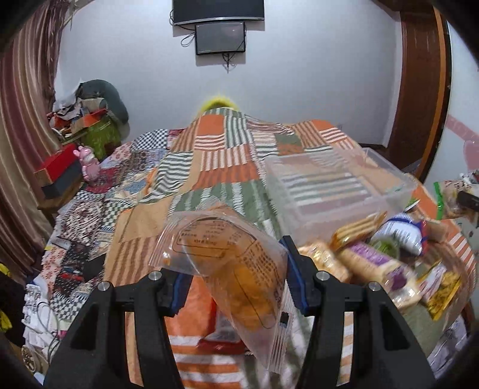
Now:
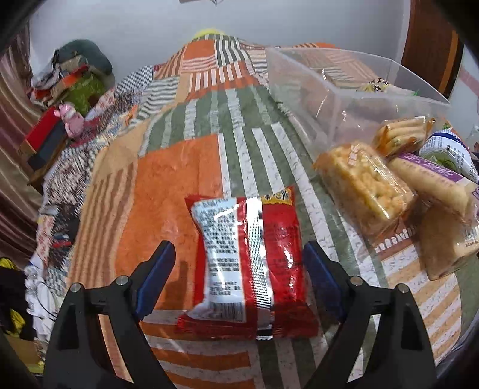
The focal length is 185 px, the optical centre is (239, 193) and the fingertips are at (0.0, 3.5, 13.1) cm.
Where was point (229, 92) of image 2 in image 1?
[235, 187]
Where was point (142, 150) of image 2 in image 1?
[167, 226]
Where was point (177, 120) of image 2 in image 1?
[195, 206]
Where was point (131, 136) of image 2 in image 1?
[155, 209]
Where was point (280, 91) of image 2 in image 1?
[272, 190]
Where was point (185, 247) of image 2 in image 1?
[202, 300]
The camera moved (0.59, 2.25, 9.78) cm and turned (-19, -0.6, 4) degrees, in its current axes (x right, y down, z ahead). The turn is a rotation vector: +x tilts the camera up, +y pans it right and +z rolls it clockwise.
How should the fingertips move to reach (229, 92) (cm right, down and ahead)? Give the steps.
Match in image 1: (235, 187)
Lens distortion: too large to triangulate
Depth by eye ≈ 26.1 cm
Right of the camera ≈ -1.7 cm
Down from the camera ≈ -16.0 cm
From the fingertips = (right, down, depth) − fingertips = (-1.7, -16.0, 26.1) − (0.0, 3.5, 13.1) = (-1.7, -19.5, 13.0) cm
Would the fingertips close on that exact spot? no
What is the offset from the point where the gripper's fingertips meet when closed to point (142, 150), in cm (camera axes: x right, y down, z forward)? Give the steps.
Match in image 1: (167, 226)
Lens distortion: too large to triangulate
Depth by eye ≈ 22.5 cm
Right of the camera ≈ -13.5 cm
Down from the camera ≈ -6.0 cm
From the fingertips = (right, down, depth) − fingertips = (-13.5, -6.0, 22.5) − (0.0, 3.5, 13.1) = (-13.5, -9.5, 9.4) cm
Would the fingertips close on that exact spot? no
